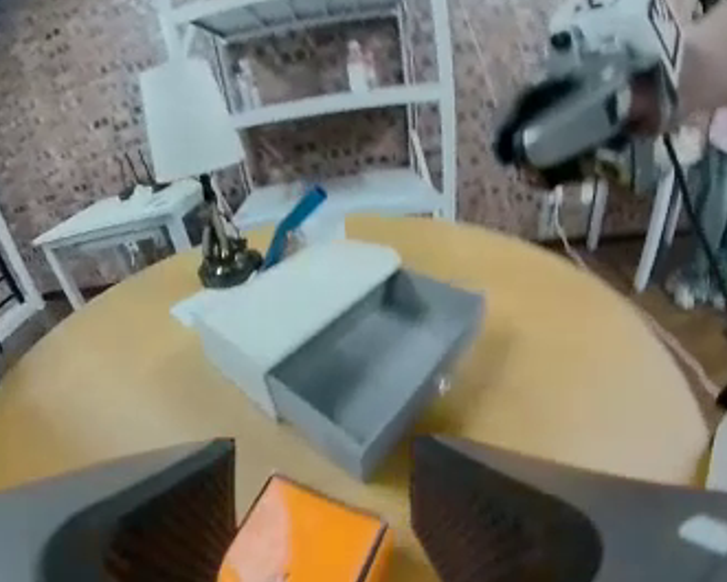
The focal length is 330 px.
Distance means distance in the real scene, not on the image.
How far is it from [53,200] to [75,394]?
216.6 cm

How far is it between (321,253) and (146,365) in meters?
0.290

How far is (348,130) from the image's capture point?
5.205 feet

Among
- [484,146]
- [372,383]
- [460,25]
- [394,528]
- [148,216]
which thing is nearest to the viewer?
[394,528]

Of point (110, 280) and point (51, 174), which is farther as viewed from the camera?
point (110, 280)

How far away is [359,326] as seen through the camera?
41.6 centimetres

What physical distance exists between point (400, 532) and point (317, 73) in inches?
69.90

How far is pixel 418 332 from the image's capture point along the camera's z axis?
40.5cm

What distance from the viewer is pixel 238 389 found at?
0.349m

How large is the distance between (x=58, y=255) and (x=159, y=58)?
112.3cm

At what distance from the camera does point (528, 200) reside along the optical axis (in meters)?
1.807

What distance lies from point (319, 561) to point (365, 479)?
10.4 cm

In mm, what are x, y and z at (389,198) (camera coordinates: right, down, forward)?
(108, -362, 1275)

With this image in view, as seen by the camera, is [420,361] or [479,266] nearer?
[420,361]

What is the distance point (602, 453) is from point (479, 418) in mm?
118

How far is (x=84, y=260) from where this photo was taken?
1.802 meters

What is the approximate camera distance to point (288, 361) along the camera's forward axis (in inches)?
12.42

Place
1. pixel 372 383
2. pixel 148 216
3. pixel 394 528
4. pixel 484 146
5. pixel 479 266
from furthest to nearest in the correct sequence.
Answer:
1. pixel 484 146
2. pixel 148 216
3. pixel 479 266
4. pixel 372 383
5. pixel 394 528

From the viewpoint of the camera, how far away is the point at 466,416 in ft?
1.001

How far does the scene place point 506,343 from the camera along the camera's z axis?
15.15 inches

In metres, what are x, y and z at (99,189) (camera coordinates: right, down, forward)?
(-1.585, -0.620, 1.571)

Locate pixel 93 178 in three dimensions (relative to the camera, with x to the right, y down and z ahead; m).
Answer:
(-1.611, -0.683, 1.530)

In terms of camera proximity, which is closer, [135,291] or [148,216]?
[135,291]
